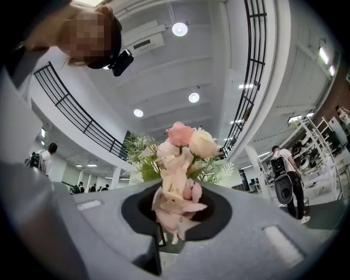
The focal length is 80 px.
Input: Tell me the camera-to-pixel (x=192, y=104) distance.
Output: 5.68 m
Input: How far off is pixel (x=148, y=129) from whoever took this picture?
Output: 7.32 m
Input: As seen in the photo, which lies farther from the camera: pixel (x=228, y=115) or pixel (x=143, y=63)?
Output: Pixel (x=228, y=115)
